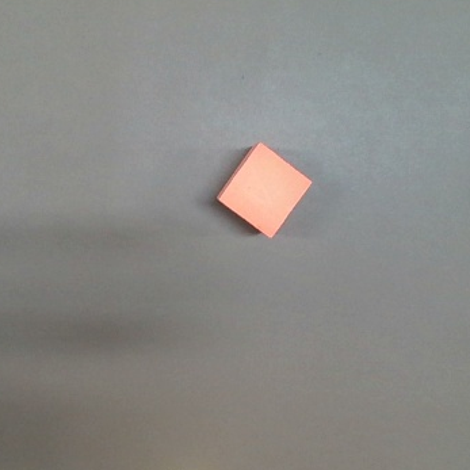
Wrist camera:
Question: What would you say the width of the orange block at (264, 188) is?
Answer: 61 millimeters.

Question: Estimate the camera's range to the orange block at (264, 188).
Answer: 467 millimeters.

